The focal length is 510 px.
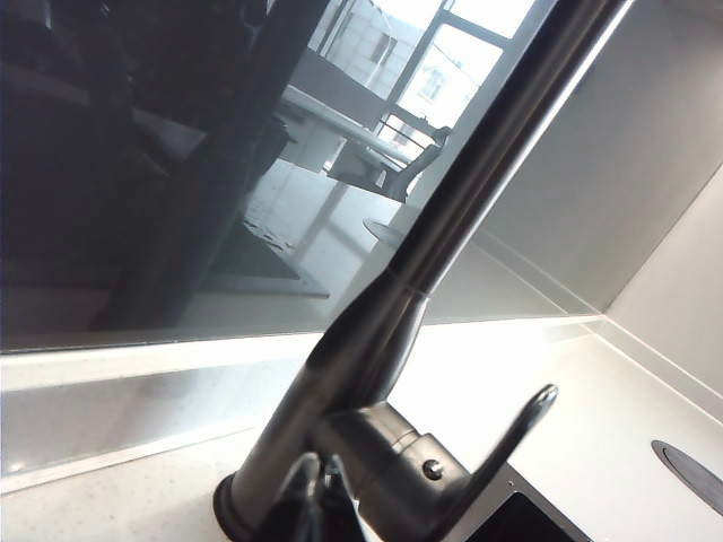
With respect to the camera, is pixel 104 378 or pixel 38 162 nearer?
pixel 38 162

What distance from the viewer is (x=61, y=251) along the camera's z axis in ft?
0.648

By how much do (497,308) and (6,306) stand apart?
534 millimetres

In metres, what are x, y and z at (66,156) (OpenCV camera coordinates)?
(-0.106, -0.040, 0.179)

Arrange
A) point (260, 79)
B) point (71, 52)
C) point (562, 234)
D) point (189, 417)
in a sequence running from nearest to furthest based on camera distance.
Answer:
point (71, 52)
point (260, 79)
point (189, 417)
point (562, 234)

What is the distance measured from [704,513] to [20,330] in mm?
694

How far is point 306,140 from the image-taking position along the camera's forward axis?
251mm

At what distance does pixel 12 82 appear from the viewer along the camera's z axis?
0.512 ft

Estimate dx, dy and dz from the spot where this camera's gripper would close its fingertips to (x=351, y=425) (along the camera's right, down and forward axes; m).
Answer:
(0.001, 0.026, 0.120)

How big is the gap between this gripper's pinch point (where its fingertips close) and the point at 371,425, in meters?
0.124

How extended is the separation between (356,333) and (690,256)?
1123mm

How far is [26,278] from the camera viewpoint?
19.4 centimetres

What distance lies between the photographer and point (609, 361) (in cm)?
103.3

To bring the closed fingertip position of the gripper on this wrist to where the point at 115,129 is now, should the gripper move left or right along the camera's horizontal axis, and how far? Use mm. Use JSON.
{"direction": "left", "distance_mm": 83}

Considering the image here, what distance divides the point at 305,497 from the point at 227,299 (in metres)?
0.203

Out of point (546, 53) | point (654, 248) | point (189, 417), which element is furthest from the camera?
point (654, 248)

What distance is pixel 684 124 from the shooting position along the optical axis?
0.748m

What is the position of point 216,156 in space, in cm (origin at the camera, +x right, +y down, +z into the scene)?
(-6.7, -5.0, 22.1)

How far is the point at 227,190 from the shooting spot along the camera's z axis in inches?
9.26

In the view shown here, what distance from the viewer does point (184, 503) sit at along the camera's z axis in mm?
242

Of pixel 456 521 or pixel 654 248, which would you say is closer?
pixel 456 521

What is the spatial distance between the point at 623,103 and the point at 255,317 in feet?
1.508

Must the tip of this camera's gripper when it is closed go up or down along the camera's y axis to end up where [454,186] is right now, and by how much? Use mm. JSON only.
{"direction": "up", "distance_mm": 72}

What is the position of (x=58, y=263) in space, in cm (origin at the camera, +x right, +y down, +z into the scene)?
(-12.1, -0.3, 20.0)

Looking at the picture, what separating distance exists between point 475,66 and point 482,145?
137 mm

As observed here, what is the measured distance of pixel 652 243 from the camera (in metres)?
1.081

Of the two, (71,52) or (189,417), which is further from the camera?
(189,417)
